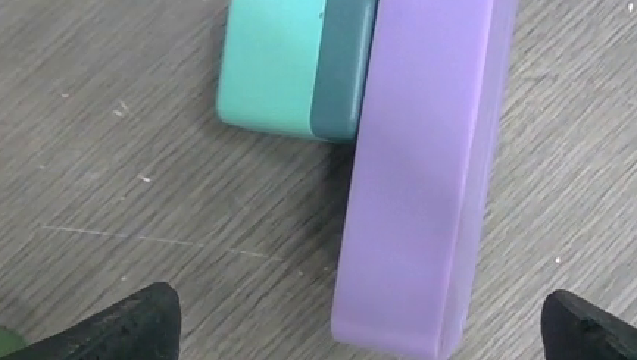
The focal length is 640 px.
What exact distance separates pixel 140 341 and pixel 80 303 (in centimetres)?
9.6

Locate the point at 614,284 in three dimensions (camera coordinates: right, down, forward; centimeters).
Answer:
(10.7, 3.8, 22.0)

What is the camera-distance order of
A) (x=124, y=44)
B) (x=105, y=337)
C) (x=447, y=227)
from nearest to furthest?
(x=105, y=337)
(x=447, y=227)
(x=124, y=44)

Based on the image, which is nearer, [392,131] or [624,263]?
[392,131]

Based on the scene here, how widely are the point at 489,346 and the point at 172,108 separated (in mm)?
134

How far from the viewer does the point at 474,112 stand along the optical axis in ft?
0.520

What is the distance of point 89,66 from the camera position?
0.684ft

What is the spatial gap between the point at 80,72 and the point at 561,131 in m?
0.161

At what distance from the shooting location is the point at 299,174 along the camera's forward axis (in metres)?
0.213

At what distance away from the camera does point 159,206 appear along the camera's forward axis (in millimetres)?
210

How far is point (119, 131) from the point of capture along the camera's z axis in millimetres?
209

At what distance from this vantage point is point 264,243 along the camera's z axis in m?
0.212

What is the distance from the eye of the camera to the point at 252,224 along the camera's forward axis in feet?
0.695

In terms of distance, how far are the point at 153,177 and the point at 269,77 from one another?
5.6cm

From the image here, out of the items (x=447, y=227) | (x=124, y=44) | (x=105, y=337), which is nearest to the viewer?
(x=105, y=337)

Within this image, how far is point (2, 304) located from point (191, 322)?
59 millimetres

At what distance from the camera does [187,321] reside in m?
0.211

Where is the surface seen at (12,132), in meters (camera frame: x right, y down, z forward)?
(-0.095, -0.014, 0.207)

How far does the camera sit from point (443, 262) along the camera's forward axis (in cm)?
15.9

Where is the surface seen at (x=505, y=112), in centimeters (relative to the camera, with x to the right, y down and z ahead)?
(6.5, -2.3, 21.7)

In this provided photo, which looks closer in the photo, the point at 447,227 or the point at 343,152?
the point at 447,227

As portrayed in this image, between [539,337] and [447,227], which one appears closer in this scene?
[447,227]

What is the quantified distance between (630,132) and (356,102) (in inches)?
4.40
